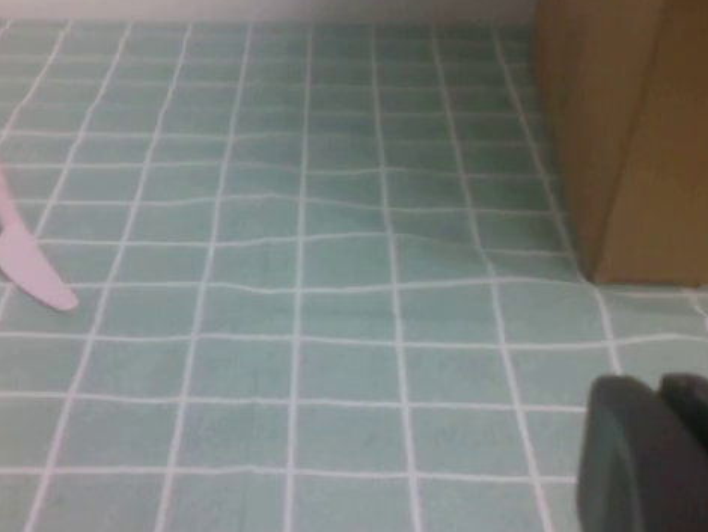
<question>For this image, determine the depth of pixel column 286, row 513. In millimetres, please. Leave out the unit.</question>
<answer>334</answer>
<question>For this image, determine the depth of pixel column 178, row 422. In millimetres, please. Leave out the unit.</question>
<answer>368</answer>
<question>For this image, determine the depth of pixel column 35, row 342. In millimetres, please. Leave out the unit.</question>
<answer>404</answer>
